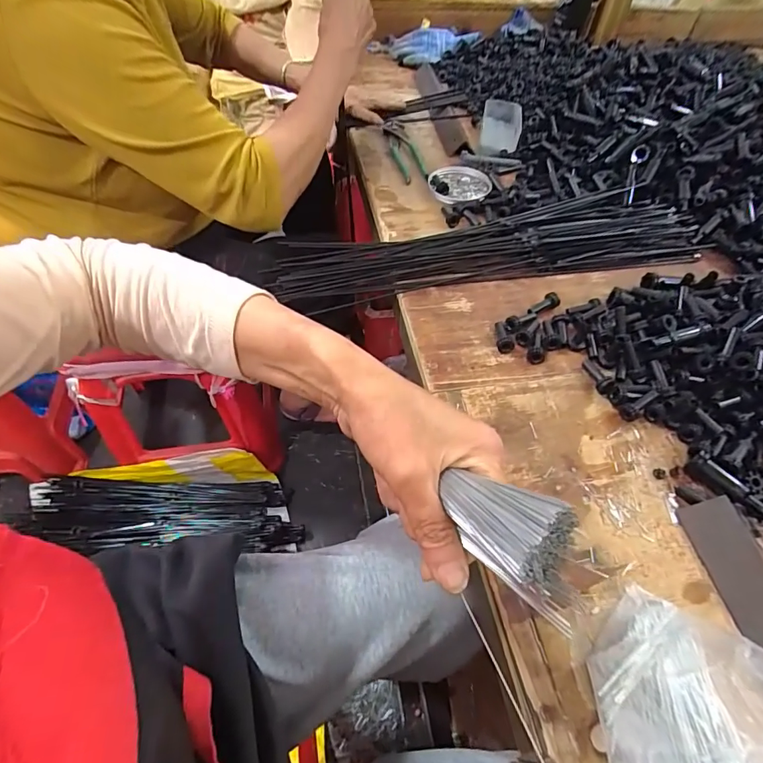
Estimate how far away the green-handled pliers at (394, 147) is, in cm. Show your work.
Edge pixels: (390, 119), (424, 180)
Actual size parallel to the image plane ≈ 11.1 cm
Size in pixels = √((424 − 390)² + (180 − 119)²) = 70 px
Focal length ≈ 450 px
Depth = focal length × actual size / size in pixels = 450 × 11.1 / 70 = 71.4 cm
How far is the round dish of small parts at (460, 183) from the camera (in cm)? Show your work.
Edge pixels: (429, 189), (489, 178)
Actual size parallel to the image plane ≈ 8.9 cm
Size in pixels = √((489 − 429)² + (189 − 178)²) = 61 px
Depth = focal length × actual size / size in pixels = 450 × 8.9 / 61 = 65.7 cm
